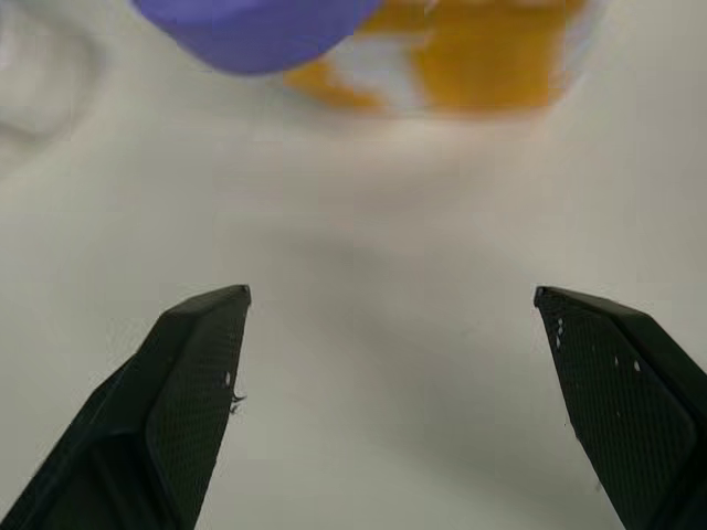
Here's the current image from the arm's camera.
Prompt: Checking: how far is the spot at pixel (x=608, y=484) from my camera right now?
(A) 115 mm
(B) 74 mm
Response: B

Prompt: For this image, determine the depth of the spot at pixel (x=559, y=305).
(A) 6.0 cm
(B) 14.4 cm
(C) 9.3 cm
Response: C

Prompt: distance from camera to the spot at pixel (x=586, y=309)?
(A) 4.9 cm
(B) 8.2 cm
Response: B

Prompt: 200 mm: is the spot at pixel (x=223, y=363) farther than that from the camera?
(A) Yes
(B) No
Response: B

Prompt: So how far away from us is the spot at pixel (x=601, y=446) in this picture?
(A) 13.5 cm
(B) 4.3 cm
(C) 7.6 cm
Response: C

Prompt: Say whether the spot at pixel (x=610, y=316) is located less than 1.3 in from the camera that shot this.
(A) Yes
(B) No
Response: B

